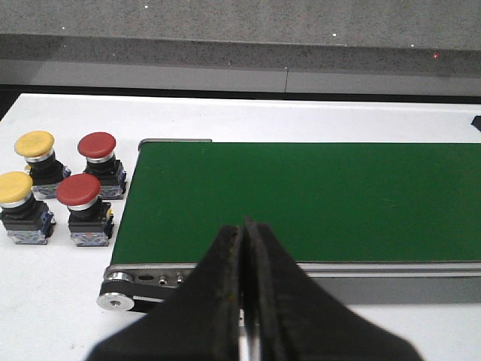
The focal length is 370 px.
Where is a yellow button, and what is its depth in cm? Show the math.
Position in the image: (35, 143)
Endpoints: (15, 144), (52, 144)
Size in the image = 52 − 15 = 37 px
True size ≈ 3.7 cm
Depth = focal length × true size ÷ size in the image = 370 × 3.7 ÷ 37 = 37.0 cm
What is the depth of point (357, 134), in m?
0.532
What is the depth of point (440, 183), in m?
0.369
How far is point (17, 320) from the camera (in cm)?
32.5
